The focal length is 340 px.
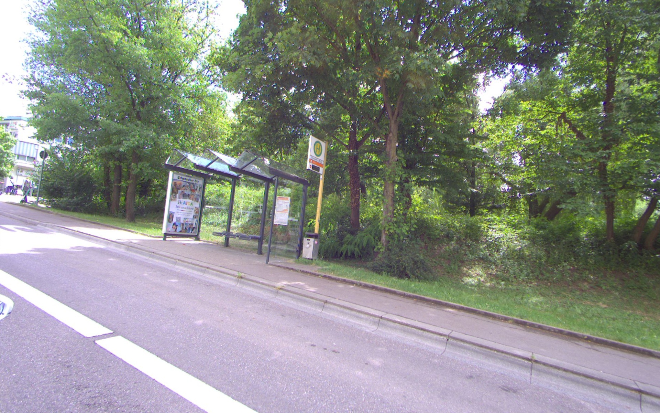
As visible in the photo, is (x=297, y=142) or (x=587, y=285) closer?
(x=587, y=285)

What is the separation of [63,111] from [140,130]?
8.60 feet

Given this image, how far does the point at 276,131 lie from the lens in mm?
13231

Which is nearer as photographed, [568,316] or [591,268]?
[568,316]

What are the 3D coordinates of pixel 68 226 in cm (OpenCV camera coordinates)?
(-902, 34, 1162)

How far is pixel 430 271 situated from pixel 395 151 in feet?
11.8

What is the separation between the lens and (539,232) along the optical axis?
41.1 ft

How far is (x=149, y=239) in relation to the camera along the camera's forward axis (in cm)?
1089

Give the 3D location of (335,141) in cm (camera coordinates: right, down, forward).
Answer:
(19, -321, 1536)

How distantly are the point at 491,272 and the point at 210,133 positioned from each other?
1840cm

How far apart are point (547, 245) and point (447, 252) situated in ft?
12.0

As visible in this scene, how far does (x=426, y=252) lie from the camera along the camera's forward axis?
486 inches

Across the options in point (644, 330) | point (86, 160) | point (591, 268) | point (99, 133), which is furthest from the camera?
point (86, 160)

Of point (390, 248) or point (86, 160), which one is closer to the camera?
point (390, 248)

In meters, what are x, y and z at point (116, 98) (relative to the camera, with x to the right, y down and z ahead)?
(-8.89, -4.64, 14.00)

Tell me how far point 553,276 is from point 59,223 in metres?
16.6

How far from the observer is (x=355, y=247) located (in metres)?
12.0

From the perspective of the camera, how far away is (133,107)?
1583cm

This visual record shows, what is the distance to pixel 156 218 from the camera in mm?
19834

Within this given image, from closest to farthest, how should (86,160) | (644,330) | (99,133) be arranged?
(644,330), (99,133), (86,160)

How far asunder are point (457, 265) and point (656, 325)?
492 cm

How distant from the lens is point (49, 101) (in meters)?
12.1

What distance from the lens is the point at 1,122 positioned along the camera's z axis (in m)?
49.9
